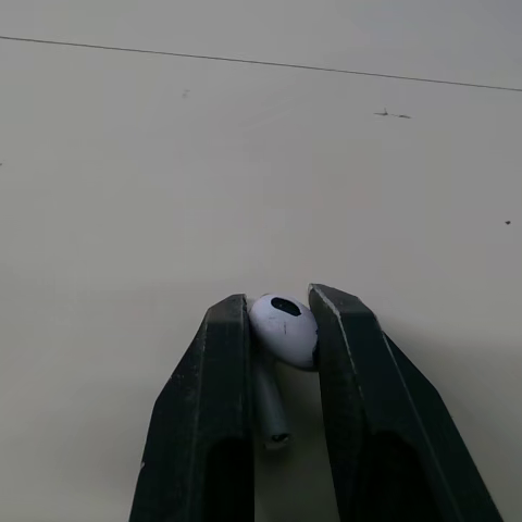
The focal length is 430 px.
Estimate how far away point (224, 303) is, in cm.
8.6
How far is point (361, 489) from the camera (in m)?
0.06
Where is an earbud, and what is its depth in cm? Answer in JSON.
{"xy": [285, 326], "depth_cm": 8.6}
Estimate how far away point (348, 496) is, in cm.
6.7
